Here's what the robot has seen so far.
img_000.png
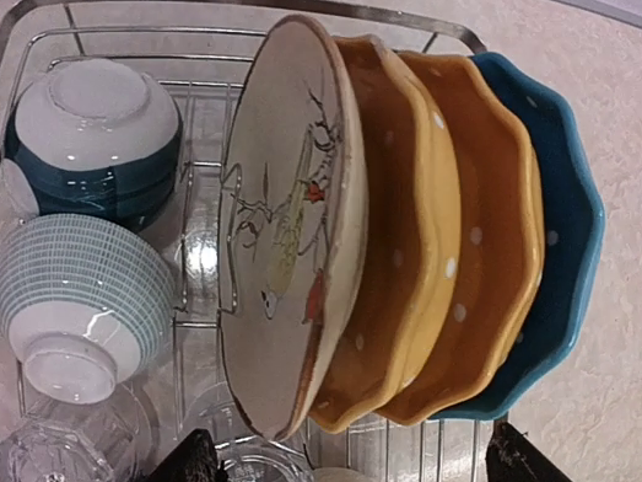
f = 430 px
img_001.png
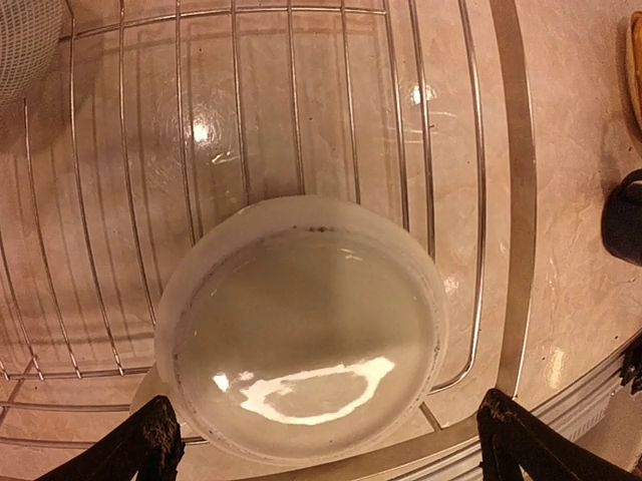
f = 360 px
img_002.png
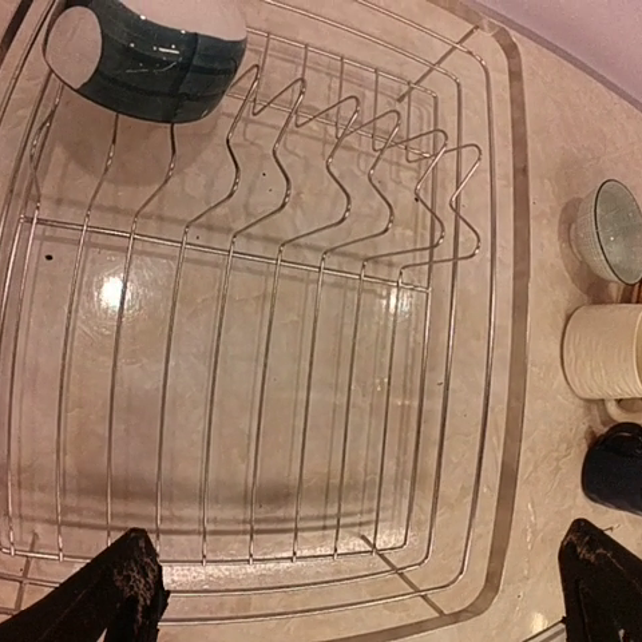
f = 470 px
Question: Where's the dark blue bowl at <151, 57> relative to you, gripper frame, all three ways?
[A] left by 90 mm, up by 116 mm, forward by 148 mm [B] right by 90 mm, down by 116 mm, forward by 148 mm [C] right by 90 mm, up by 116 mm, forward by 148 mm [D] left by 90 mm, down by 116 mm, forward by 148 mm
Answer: [A] left by 90 mm, up by 116 mm, forward by 148 mm

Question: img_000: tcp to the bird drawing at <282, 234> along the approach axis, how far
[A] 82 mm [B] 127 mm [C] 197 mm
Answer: [B] 127 mm

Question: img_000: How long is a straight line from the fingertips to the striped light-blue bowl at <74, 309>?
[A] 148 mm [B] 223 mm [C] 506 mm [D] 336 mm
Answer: [A] 148 mm

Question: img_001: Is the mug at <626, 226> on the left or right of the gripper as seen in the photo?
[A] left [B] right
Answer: [B] right

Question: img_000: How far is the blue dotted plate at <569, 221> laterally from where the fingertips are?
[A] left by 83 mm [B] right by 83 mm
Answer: [B] right by 83 mm

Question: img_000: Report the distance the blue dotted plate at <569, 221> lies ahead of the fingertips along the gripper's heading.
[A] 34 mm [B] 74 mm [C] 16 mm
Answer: [B] 74 mm

